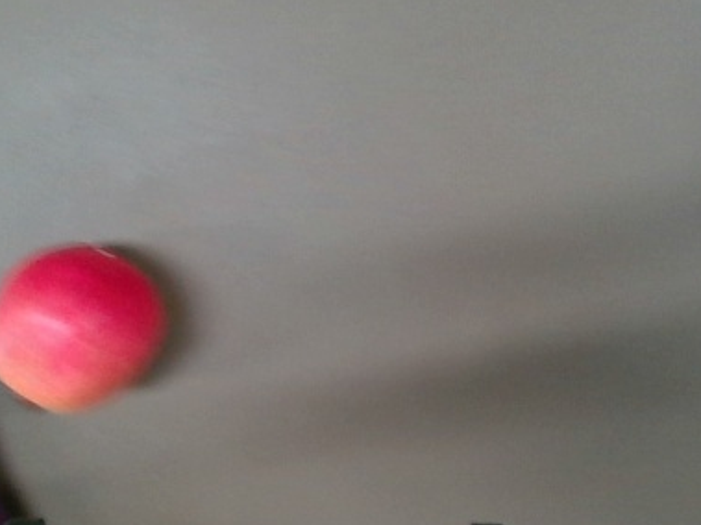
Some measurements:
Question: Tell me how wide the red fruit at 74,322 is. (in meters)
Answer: 0.076 m

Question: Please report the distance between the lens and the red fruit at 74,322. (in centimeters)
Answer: 32.2 cm

